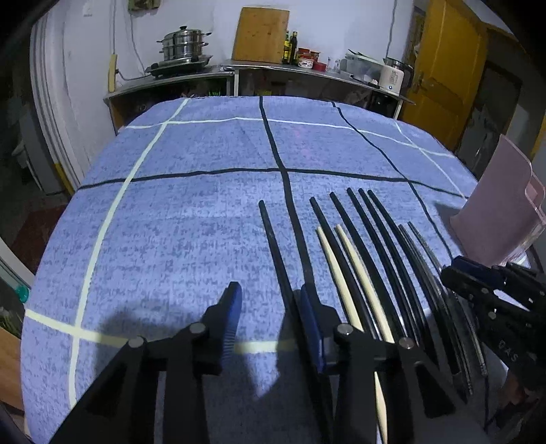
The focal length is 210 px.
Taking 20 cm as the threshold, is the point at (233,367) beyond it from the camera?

No.

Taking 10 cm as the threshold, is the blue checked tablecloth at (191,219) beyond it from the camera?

Yes.

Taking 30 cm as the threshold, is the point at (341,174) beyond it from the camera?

No.

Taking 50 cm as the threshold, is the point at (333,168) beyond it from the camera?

No.

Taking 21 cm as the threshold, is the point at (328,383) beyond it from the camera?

No.

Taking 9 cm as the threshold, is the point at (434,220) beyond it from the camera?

Yes.

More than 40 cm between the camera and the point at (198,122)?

No.

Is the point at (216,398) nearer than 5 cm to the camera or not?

No.

